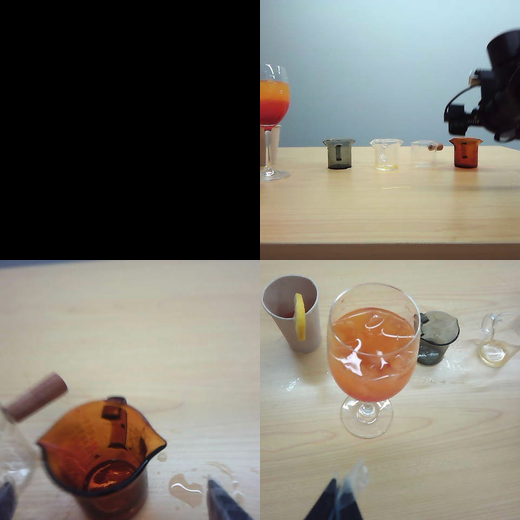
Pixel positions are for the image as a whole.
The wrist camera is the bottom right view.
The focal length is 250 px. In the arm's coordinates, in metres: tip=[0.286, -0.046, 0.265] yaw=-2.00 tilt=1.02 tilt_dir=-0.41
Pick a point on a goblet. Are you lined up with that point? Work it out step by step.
Goblet: pixel (372, 358)
Going straight down, the gripper lands at: (359, 516)
Offset right in the picture ≈ 0.014 m
Offset up in the picture ≈ 0.090 m
Picture right, in the arm's axes = (cos(yaw), sin(yaw)) = (cos(-2.00), sin(-2.00)) = (-0.416, -0.909)
Picture up, in the arm's axes = (-sin(yaw), cos(yaw)) = (0.909, -0.416)
Move = offset right * picture right + offset up * picture up = 0.014 * (-0.416, -0.909) + 0.090 * (0.909, -0.416) = (0.076, -0.050) m
New position = tip + move = (0.286, -0.046) + (0.076, -0.050) = (0.362, -0.096) m
Distance to move = sqrt(0.076^2 + (-0.050)^2) = 0.091 m
Lined up (within 0.02 m)? 0.091 >= 0.02, so no
